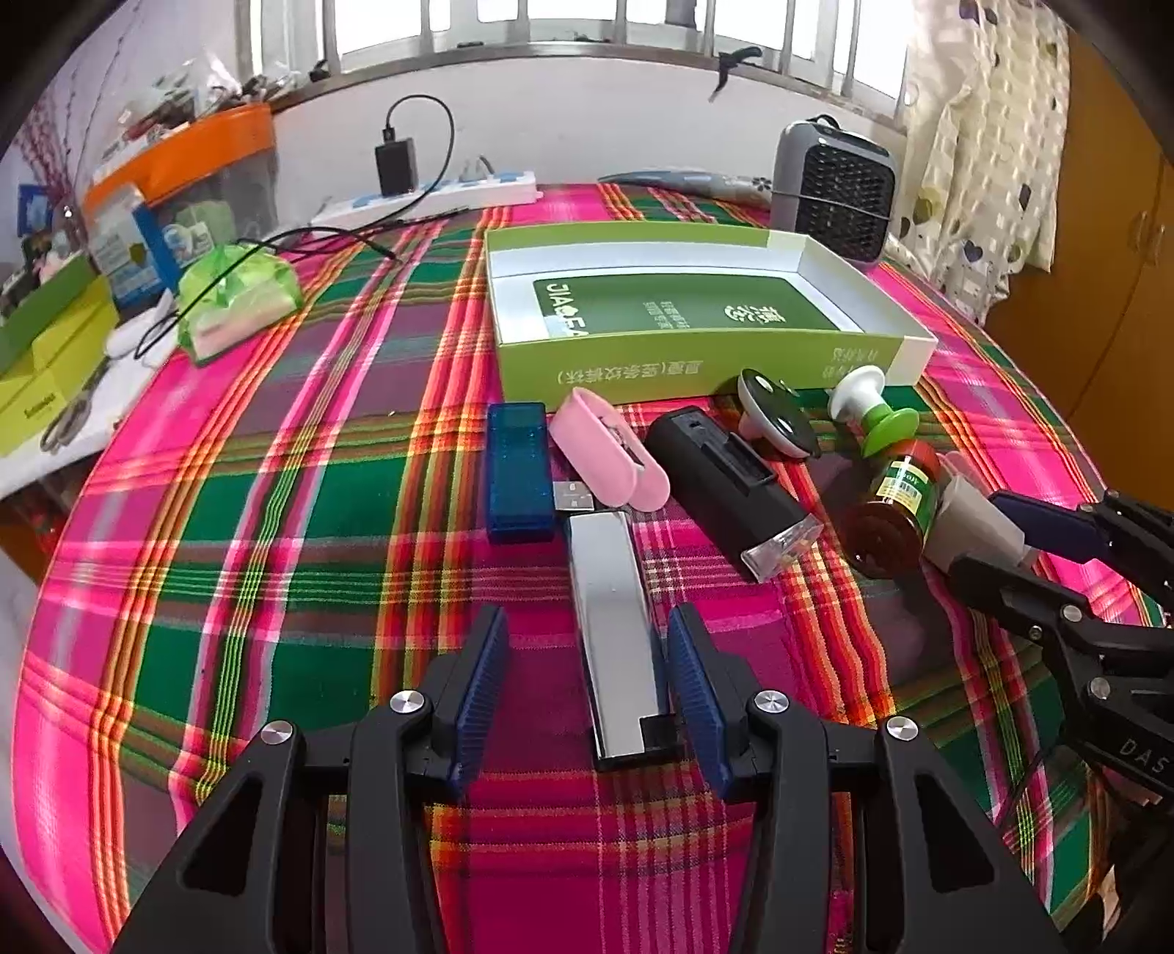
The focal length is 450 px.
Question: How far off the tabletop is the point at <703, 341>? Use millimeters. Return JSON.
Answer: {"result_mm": 31}

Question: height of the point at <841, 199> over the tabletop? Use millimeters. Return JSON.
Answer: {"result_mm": 70}

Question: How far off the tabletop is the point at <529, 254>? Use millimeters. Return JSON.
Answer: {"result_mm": 17}

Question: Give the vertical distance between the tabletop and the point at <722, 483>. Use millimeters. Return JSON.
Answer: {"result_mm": 19}

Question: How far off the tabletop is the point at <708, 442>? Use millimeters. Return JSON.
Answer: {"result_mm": 20}

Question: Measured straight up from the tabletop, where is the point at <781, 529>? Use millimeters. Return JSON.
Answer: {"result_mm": 20}

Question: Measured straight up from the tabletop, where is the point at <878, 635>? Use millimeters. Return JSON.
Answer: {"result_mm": 0}

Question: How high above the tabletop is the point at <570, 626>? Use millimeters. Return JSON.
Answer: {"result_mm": 0}

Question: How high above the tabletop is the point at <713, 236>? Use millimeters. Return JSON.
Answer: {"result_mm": 28}

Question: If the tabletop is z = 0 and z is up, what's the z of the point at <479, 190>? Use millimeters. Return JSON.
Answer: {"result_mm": 21}

